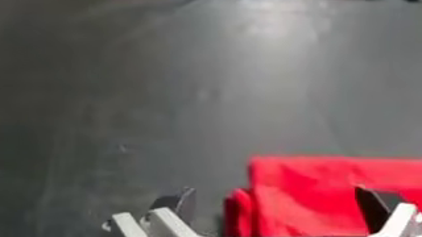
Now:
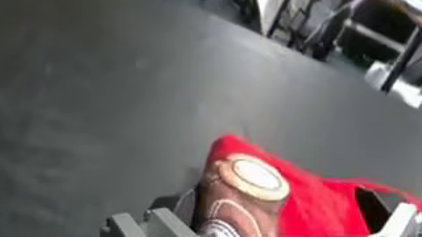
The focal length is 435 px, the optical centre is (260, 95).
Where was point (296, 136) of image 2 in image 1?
[379, 102]
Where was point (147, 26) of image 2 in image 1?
[188, 43]
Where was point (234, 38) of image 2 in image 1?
[273, 14]
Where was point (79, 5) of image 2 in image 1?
[118, 50]
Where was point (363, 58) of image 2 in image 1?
out of view
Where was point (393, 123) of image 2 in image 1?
out of view
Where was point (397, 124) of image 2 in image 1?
out of view
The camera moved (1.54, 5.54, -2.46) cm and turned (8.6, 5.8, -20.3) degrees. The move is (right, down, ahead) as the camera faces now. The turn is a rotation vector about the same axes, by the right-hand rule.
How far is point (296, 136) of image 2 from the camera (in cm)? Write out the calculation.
In image 1: (379, 102)
Lens distortion: small
With the camera's turn undone = (379, 102) rotated by (-8.6, -5.8, 20.3) degrees = (314, 199)
Parallax in y = 199 - 136 = 63 px
Pixels from centre = 199 - 95 = 104 px
Depth = (focal length × move down - pixels from centre × move ahead) / parallax = (435 × 5.54 - 104 × (-2.46)) / 63 = (2409.9 - (-255.84)) / 63 = 2665.74 / 63 = 42.3 cm
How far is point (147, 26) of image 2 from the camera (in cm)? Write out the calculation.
In image 1: (188, 43)
Lens distortion: small
With the camera's turn undone = (188, 43) rotated by (-8.6, -5.8, 20.3) degrees = (155, 77)
Parallax in y = 77 - 26 = 51 px
Pixels from centre = 77 - 95 = -18 px
Depth = (focal length × move down - pixels from centre × move ahead) / parallax = (435 × 5.54 - (-18) × (-2.46)) / 51 = (2409.9 - 44.28) / 51 = 2365.62 / 51 = 46.4 cm
